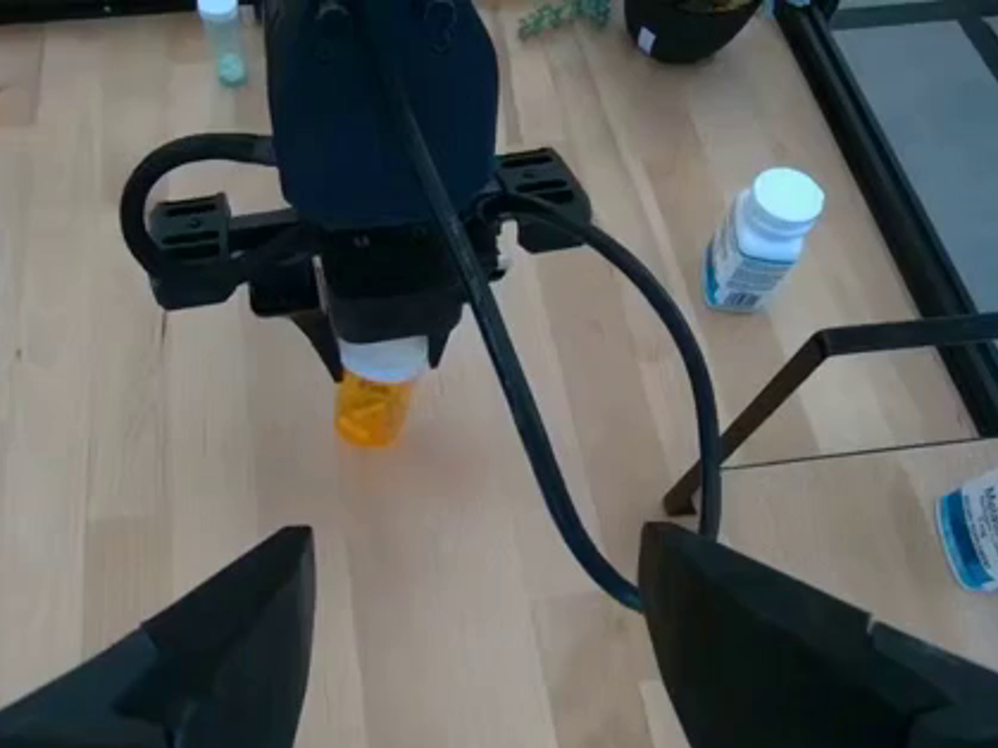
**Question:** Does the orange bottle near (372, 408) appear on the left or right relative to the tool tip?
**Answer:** left

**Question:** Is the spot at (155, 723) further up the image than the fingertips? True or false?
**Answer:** false

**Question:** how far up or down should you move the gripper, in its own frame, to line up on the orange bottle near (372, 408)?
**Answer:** down by 7.6 cm

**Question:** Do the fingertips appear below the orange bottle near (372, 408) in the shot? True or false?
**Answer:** true

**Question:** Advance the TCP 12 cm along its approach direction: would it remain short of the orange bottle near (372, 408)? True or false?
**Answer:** true

